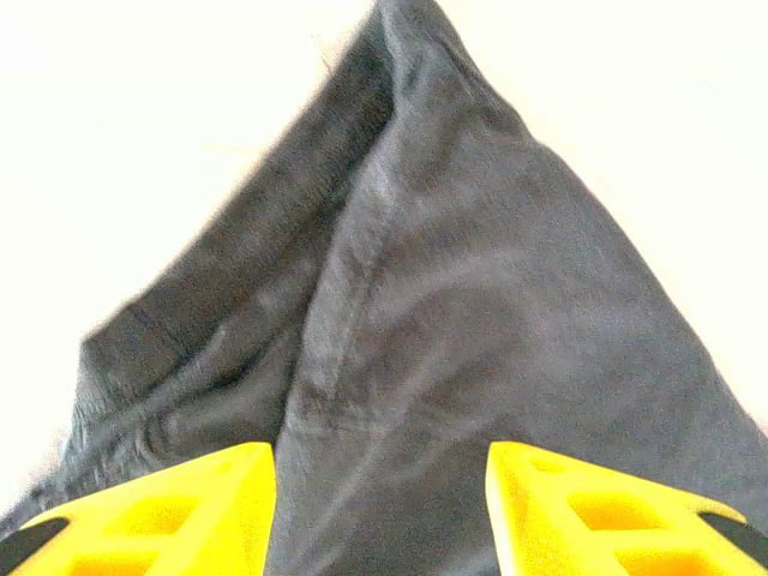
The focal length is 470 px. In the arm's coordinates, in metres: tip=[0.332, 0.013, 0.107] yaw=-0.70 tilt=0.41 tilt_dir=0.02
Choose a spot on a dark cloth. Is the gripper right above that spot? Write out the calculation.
Dark cloth: at (455, 312)
Where the gripper would land: (307, 345)
Error right in the image ≈ 0.059 m
Error up in the image ≈ 0.008 m
Image right, in the arm's axes = (cos(yaw), sin(yaw)) = (cos(-0.70), sin(-0.70)) = (0.765, -0.644)
Image up, in the arm's axes = (-sin(yaw), cos(yaw)) = (0.644, 0.765)
Move = error right × image right + error up × image up = 0.059 × (0.765, -0.644) + 0.008 × (0.644, 0.765) = (0.050, -0.032) m
New position = tip + move = (0.332, 0.013) + (0.050, -0.032) = (0.382, -0.019) m
Distance to move = √(0.050² + (-0.032)²) = 0.059 m
Lined up (within 0.02 m)? 0.059 ≥ 0.02, so no
